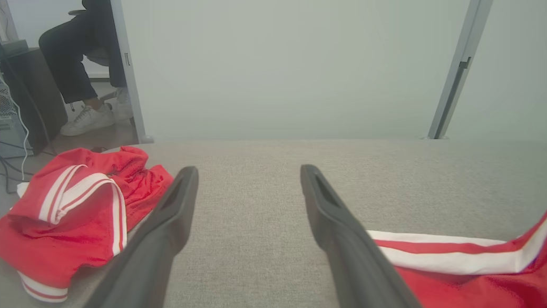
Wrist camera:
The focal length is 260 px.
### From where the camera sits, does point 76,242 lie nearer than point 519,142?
Yes

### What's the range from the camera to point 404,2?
723mm

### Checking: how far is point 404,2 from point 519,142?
450mm

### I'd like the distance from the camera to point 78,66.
1350mm

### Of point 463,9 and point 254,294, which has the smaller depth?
Point 254,294

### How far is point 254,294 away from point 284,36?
683mm

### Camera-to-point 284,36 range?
738mm

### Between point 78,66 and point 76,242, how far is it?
1526mm

